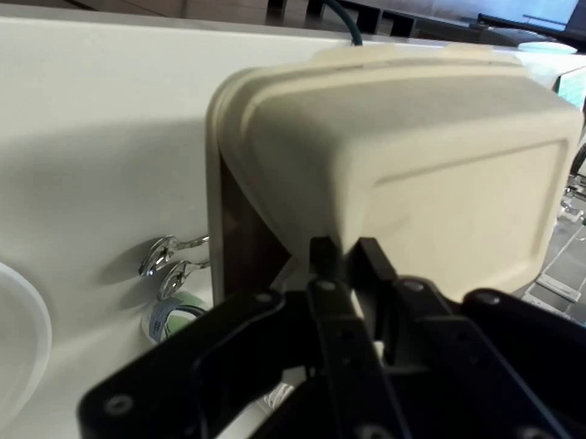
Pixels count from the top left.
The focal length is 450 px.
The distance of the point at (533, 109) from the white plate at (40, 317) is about 32 cm.
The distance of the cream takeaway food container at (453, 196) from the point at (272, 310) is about 11 cm.
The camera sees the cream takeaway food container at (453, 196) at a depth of 19 cm.
